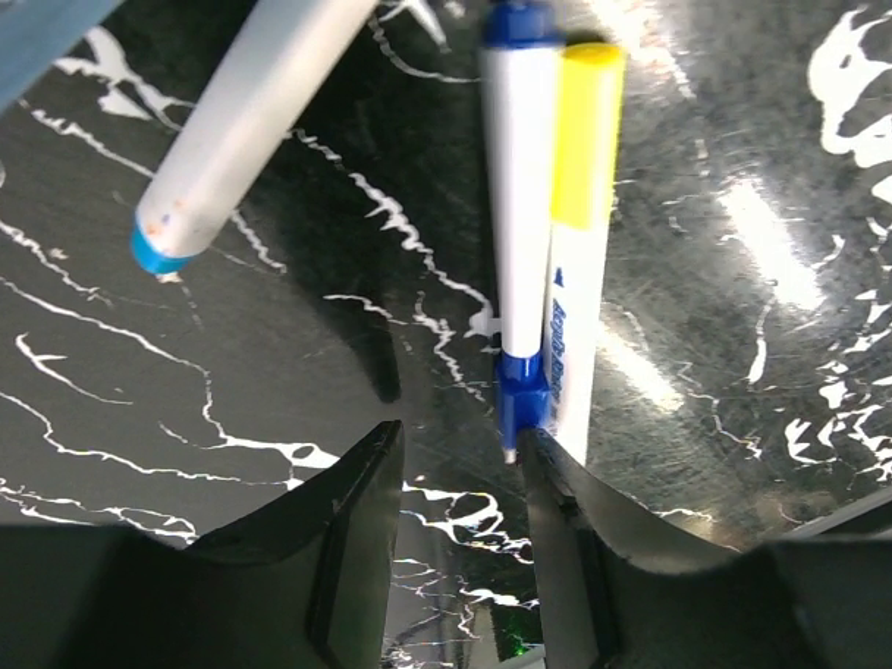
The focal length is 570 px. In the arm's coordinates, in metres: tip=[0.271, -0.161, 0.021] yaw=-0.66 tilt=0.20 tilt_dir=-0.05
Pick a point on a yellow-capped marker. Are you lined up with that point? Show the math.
Yellow-capped marker: pixel (591, 66)
Spot straight below the gripper: (458, 401)
Offset right in the picture: about 0.020 m
Offset up in the picture: about 0.088 m
Picture right, in the arm's axes = (cos(yaw), sin(yaw)) = (cos(-0.66), sin(-0.66)) = (0.790, -0.613)
Picture up, in the arm's axes = (-sin(yaw), cos(yaw)) = (0.613, 0.790)
Move = offset right * picture right + offset up * picture up = 0.020 * (0.790, -0.613) + 0.088 * (0.613, 0.790) = (0.070, 0.057) m
New position = tip + move = (0.271, -0.161) + (0.070, 0.057) = (0.341, -0.104) m
Length of the move = sqrt(0.070^2 + 0.057^2) = 0.090 m
Lined up (within 0.02 m)? 0.090 >= 0.02, so no
